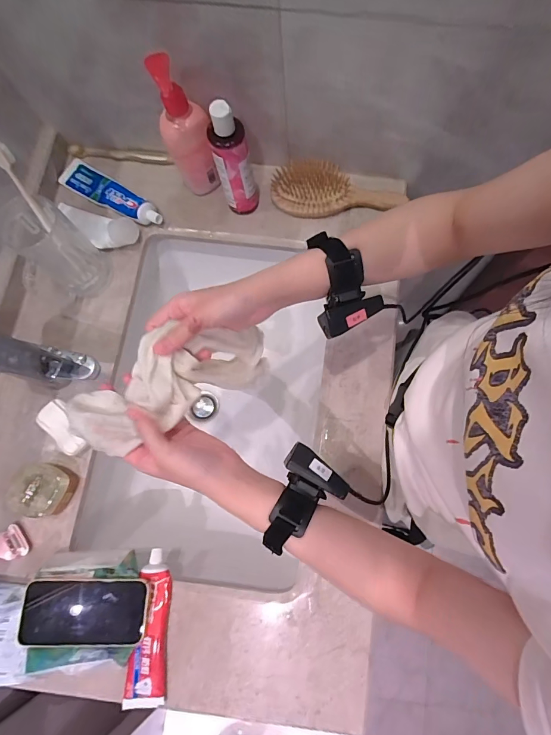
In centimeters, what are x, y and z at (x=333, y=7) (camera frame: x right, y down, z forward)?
(6.8, -38.2, 40.6)

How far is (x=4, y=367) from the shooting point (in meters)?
0.446

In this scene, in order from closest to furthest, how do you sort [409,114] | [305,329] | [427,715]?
1. [409,114]
2. [305,329]
3. [427,715]

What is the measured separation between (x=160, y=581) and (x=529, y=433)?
18.47 inches

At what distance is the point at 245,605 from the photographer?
18.47 inches

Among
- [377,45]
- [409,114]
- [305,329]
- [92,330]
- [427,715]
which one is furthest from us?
[427,715]

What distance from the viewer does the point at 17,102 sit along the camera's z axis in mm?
606

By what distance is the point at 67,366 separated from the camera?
0.462 metres

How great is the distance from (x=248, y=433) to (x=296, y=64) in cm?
54.9

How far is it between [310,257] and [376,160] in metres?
0.338

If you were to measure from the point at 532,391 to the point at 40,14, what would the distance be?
682mm

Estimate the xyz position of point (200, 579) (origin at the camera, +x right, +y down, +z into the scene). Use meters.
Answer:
(-0.101, 0.306, 0.517)

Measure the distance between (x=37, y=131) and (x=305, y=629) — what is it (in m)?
0.839

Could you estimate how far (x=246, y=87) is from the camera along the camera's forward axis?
0.516 metres

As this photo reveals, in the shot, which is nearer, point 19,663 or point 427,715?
point 19,663

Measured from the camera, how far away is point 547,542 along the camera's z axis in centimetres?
16.9

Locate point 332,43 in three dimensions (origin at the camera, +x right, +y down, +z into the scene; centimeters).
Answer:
(7.3, -37.4, 44.1)

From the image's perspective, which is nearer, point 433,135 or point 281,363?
point 433,135

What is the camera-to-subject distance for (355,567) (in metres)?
0.308

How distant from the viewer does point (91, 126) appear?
65.4 cm

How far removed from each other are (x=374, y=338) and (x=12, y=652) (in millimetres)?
618

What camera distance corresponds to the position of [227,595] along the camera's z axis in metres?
0.478

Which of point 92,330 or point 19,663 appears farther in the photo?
point 92,330
